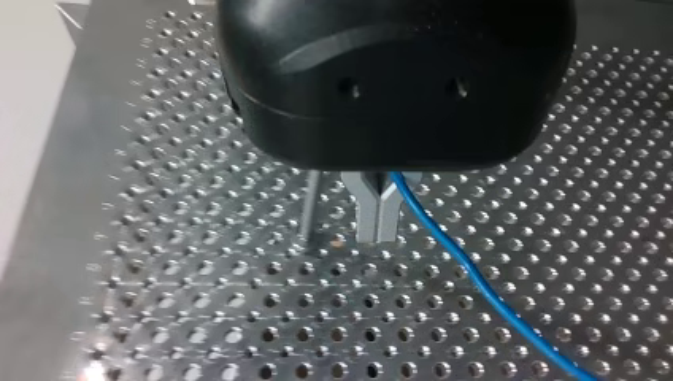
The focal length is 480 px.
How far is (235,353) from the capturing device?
27.1 centimetres

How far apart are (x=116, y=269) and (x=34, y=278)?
0.044m

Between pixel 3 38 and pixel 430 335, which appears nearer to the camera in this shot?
pixel 430 335

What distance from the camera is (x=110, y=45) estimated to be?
0.360 metres

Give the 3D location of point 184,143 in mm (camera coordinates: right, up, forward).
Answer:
(-107, 42, 328)

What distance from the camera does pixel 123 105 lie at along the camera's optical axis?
1.104 ft

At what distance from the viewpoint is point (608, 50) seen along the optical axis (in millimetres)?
425

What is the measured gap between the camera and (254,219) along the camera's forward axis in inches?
12.17

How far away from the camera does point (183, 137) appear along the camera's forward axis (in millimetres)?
330

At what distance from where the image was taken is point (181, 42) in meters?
0.370

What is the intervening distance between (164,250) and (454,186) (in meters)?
0.197

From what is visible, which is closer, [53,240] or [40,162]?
[53,240]

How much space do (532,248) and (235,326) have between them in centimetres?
19.9

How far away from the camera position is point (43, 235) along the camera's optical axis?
0.944 ft

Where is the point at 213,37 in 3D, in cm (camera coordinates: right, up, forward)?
(-10.0, 13.1, 37.5)

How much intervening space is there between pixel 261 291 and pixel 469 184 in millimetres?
162

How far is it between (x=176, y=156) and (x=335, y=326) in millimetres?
154

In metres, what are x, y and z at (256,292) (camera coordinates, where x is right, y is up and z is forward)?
(-0.051, -0.052, 0.288)

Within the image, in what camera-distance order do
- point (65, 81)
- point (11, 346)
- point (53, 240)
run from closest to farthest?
point (11, 346) < point (53, 240) < point (65, 81)

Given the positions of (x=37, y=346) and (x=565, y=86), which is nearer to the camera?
(x=37, y=346)

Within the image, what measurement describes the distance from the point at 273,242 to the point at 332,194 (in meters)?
0.051

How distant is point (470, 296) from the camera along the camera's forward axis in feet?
0.997

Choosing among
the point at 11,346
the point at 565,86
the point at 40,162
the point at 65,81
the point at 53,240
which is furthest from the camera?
the point at 565,86
